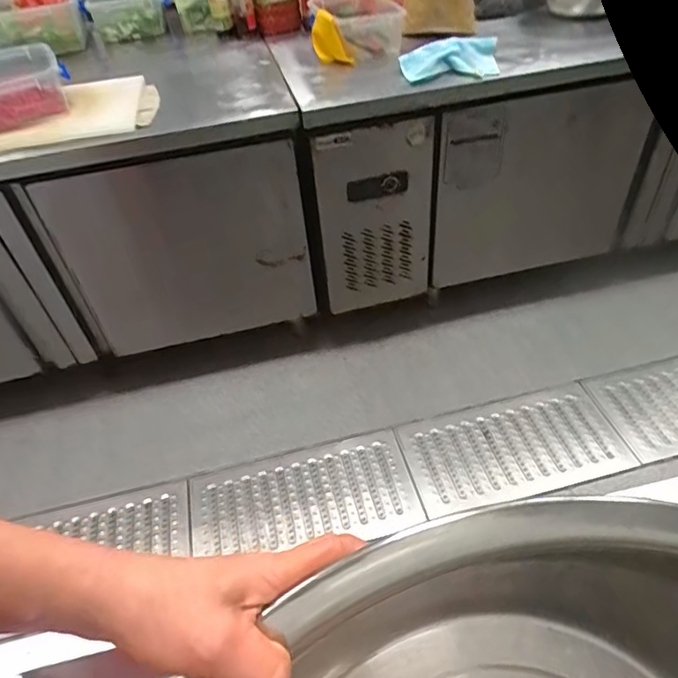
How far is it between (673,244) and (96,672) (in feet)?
5.955

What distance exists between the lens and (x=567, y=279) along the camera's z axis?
1.772 m

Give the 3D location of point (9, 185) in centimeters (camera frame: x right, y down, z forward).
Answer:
(-77.9, -36.2, 123.4)

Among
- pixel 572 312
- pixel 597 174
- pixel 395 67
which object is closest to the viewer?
pixel 395 67

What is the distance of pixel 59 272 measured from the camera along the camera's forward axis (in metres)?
1.456

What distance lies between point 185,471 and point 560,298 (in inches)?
52.68

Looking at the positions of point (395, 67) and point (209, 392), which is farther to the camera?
point (209, 392)

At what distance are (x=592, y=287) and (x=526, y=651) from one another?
1.581 m

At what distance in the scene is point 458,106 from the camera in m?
1.267

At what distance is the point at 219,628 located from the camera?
0.225m

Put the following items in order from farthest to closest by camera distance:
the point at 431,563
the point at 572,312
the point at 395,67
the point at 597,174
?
the point at 572,312 > the point at 597,174 > the point at 395,67 > the point at 431,563

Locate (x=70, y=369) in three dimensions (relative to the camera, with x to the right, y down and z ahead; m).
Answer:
(-0.861, 0.099, 1.674)

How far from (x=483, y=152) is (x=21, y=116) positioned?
1.130 metres

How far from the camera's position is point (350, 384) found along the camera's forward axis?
1.731 meters

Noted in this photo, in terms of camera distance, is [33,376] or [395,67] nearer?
[395,67]

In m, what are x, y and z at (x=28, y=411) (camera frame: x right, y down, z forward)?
(-1.029, 0.240, 1.734)

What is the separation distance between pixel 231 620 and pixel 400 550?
85 mm

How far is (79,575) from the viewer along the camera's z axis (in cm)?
23.9

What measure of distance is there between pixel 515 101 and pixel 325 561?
4.389 feet

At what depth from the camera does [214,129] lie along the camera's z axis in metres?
1.189

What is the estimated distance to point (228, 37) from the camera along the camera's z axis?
1754 mm

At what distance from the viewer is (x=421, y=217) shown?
148.4 cm

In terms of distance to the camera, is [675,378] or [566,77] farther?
[675,378]
